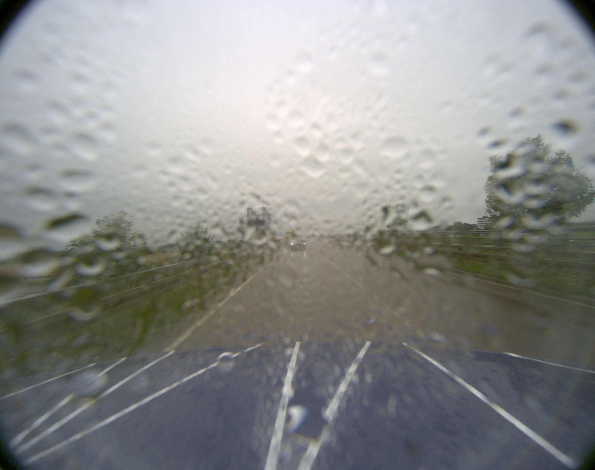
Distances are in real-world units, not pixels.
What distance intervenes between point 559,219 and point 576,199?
6.16ft

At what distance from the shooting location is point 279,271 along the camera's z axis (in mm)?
10136

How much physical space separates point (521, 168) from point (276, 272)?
49.3 ft

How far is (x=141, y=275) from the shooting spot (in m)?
10.6

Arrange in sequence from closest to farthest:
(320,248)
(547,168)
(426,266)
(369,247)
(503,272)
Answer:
(503,272) → (426,266) → (547,168) → (369,247) → (320,248)

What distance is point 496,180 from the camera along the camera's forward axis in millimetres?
12865

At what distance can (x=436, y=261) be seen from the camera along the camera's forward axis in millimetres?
9786

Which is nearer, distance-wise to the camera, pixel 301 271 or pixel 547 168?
pixel 301 271

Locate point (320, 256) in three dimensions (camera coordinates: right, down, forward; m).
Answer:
(1.70, 1.46, 16.31)

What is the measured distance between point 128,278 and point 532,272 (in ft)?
46.5

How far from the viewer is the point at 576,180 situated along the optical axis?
10.8m

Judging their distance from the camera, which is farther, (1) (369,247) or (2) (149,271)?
(1) (369,247)

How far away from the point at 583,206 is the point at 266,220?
24.5 metres

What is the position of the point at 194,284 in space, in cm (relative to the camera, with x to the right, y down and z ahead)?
(-283, 127, 565)

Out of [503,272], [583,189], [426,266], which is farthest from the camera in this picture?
[583,189]

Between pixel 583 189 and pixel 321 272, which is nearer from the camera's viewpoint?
pixel 321 272

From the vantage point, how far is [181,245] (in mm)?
23698

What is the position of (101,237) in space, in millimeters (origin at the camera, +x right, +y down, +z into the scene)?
(-8634, 6, 9147)

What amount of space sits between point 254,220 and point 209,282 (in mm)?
19637

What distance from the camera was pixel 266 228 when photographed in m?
26.6

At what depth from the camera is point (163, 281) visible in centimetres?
496

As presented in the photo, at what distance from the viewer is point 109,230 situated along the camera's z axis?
381 inches

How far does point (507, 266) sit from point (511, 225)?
9442 mm
